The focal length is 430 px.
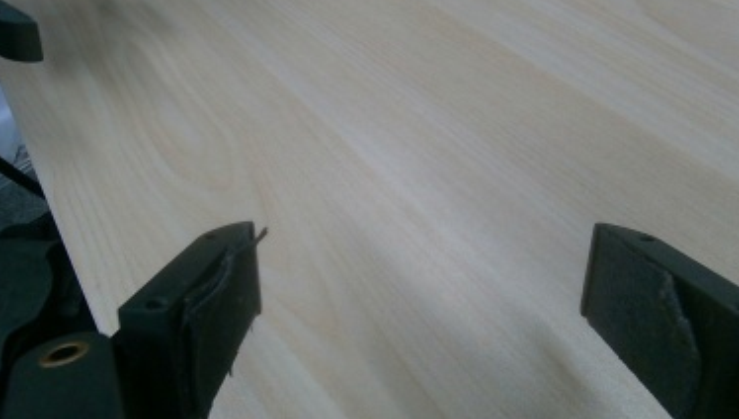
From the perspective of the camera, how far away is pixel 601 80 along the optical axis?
0.164 m

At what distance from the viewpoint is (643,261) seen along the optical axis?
3.00 inches

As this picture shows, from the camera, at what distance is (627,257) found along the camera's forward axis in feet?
0.263

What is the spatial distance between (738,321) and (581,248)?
0.243 ft

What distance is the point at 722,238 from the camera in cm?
12.6

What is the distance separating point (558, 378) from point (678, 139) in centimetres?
9.5

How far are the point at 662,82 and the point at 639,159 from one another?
3.9cm

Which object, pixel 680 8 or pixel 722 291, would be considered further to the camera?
pixel 680 8

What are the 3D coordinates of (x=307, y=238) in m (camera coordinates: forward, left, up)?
(0.150, 0.022, -0.010)

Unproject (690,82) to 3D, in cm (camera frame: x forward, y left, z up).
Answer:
(15.7, -12.0, 4.8)

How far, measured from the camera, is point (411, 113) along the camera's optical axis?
171 millimetres

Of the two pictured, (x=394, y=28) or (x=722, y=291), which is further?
(x=394, y=28)

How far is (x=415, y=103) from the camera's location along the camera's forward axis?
174mm

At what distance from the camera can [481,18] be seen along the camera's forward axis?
0.193 meters

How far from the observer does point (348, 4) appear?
0.215 metres

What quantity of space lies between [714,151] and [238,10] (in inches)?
8.70

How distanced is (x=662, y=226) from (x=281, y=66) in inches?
6.48

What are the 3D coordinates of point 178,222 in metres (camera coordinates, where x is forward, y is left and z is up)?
(0.164, 0.072, -0.005)

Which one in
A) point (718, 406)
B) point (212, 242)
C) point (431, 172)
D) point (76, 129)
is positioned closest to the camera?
point (718, 406)

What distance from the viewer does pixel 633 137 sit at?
0.489ft

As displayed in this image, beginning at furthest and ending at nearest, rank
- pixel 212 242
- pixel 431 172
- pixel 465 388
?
pixel 431 172
pixel 465 388
pixel 212 242

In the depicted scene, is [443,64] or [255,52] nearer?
[443,64]

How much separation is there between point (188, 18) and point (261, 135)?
102mm
